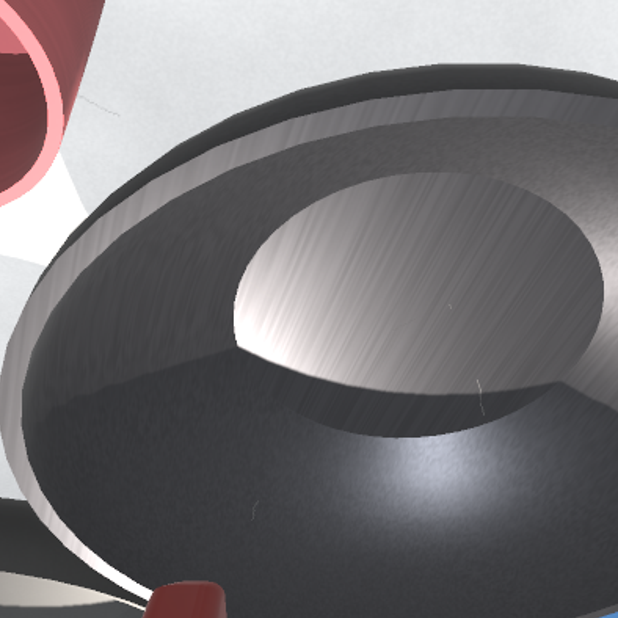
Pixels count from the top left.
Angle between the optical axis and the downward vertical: 44 degrees
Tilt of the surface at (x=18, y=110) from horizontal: 89 degrees
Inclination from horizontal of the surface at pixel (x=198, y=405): 34 degrees
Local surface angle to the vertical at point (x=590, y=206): 61 degrees
